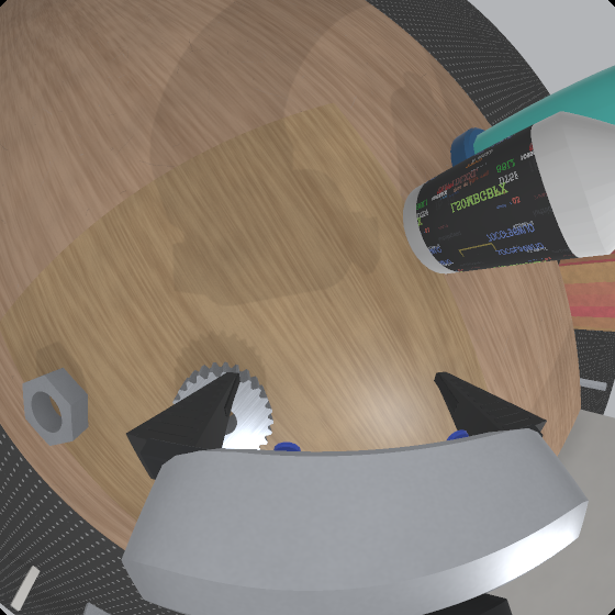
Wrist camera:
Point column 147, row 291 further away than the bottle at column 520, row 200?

Yes

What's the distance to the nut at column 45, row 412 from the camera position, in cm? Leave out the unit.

9.5

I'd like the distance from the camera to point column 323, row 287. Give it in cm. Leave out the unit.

14.9

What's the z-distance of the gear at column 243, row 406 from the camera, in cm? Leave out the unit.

11.6

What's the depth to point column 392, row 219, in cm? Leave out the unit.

16.1

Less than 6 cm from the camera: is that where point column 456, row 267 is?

No

